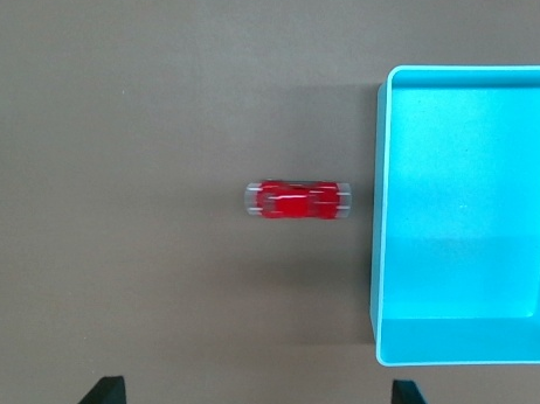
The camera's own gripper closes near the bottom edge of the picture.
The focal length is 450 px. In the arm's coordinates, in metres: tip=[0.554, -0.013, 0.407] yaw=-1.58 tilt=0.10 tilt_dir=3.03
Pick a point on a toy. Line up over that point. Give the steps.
Toy: at (297, 199)
Spot straight below the gripper: (283, 210)
Gap right in the image ≈ 0.017 m
Gap up in the image ≈ 0.013 m
Image right, in the arm's axes = (cos(yaw), sin(yaw)) = (cos(-1.58), sin(-1.58)) = (-0.009, -1.000)
Image up, in the arm's axes = (-sin(yaw), cos(yaw)) = (1.000, -0.009)
Move = gap right · image right + gap up · image up = 0.017 · (-0.009, -1.000) + 0.013 · (1.000, -0.009) = (0.013, -0.017) m
New position = tip + move = (0.554, -0.013) + (0.013, -0.017) = (0.567, -0.030) m
Distance to move = √(0.013² + (-0.017)²) = 0.021 m
Lined up already (within 0.02 m)? 0.021 ≥ 0.02, so no
